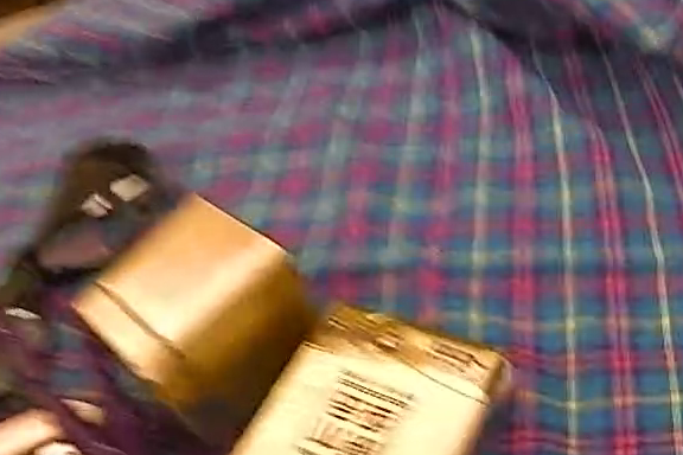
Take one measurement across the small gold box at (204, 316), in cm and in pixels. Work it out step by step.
Real size: about 5.1 cm
Opposite edges: (141, 380), (276, 245)
Size in the image = sqrt((276 - 141)^2 + (380 - 245)^2) = 191 px
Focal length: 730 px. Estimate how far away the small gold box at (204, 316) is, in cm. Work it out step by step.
Distance = focal length * real size / size in the image = 730 * 5.1 / 191 = 19.5 cm
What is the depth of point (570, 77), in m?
0.28
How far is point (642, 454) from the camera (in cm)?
17.9
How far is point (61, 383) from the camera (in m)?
0.25
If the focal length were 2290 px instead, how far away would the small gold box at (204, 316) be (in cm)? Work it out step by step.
Distance = focal length * real size / size in the image = 2290 * 5.1 / 191 = 61.1 cm
